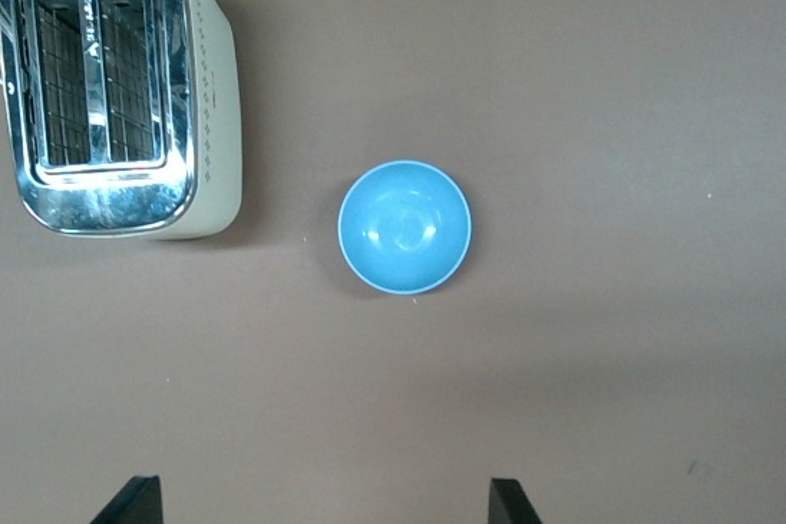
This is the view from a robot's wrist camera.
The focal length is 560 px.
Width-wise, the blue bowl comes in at fourteen centimetres.
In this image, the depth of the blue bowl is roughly sixty centimetres.
